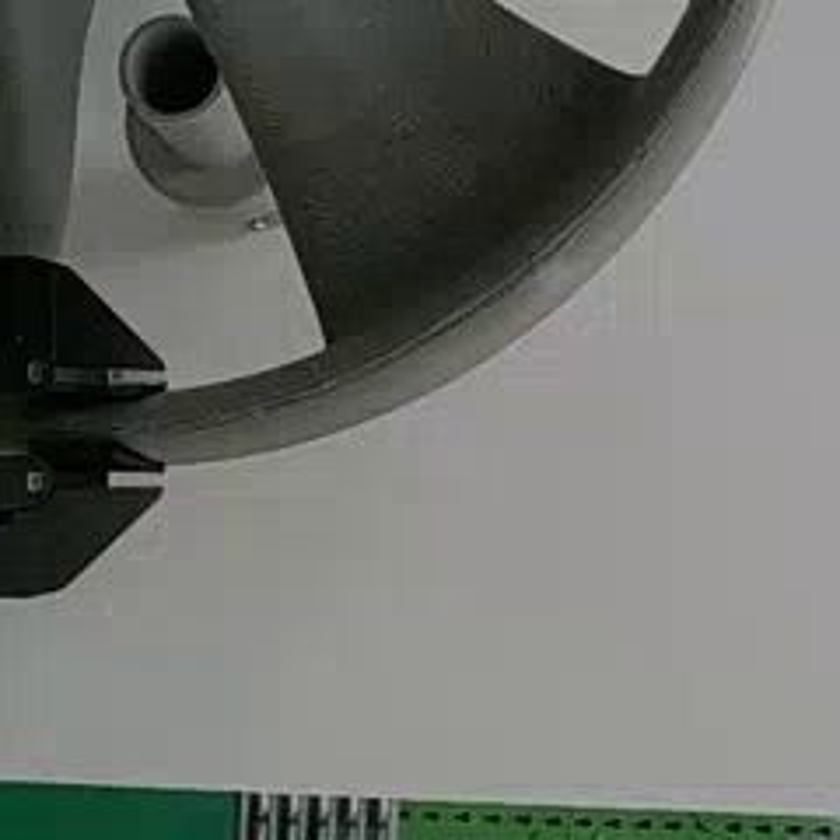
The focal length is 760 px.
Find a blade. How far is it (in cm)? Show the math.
Pixel: (428, 113)
Edges: (272, 174), (572, 49)
Size in the image = sqrt((572 - 272)^2 + (174 - 49)^2) = 325 px
Actual size ≈ 6.8 cm
Depth = focal length * actual size / size in the image = 760 * 6.8 / 325 = 15.9 cm
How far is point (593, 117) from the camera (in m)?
0.155
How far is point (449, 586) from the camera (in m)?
0.365
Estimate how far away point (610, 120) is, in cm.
15.4
